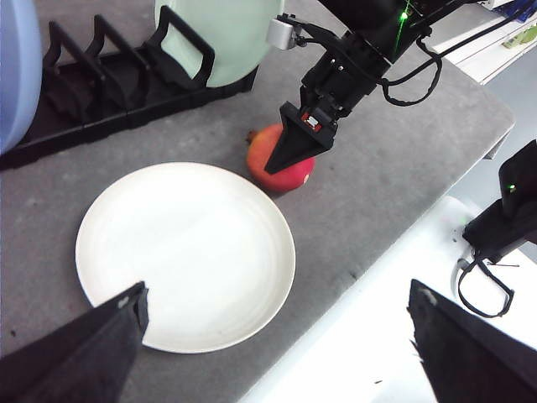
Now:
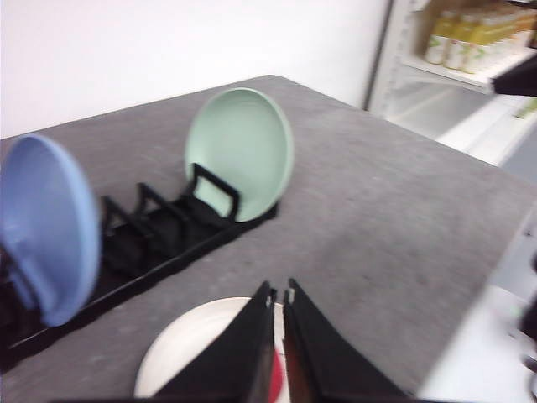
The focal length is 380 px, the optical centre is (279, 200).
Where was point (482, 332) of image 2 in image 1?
[429, 234]
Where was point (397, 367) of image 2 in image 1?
[344, 252]
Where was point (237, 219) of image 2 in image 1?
[207, 84]
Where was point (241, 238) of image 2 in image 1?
[208, 106]
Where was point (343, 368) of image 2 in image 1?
on the gripper
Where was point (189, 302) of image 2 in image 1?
[143, 161]
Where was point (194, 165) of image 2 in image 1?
[164, 9]
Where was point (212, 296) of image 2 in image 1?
[170, 160]
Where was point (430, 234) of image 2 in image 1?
[401, 138]
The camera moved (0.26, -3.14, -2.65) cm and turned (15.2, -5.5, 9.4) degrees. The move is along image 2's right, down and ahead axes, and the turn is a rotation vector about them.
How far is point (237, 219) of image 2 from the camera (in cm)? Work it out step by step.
Same point in image 1: (207, 84)
Lens distortion: small
Without the rotation = (207, 84) rotated by (-15.2, 5.5, -9.4) degrees = (237, 198)
Shift in y = 198 − 219 = -21 px
Pixels from centre = 198 − 200 = -2 px
Depth = (focal length × move down − pixels from centre × move ahead) ÷ shift = (380 × (-3.14) − (-2) × (-2.65)) ÷ (-21) = (-1193.2 − 5.3) ÷ (-21) = -1198.5 ÷ (-21) = 57.1 cm
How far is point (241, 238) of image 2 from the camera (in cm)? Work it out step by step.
Same point in image 1: (208, 106)
Lens distortion: small
Without the rotation = (208, 106) rotated by (-15.2, 5.5, -9.4) degrees = (241, 218)
Shift in y = 218 − 238 = -20 px
Pixels from centre = 218 − 200 = 18 px
Depth = (focal length × move down − pixels from centre × move ahead) ÷ shift = (380 × (-3.14) − 18 × (-2.65)) ÷ (-20) = (-1193.2 − (-47.7)) ÷ (-20) = -1145.5 ÷ (-20) = 57.3 cm
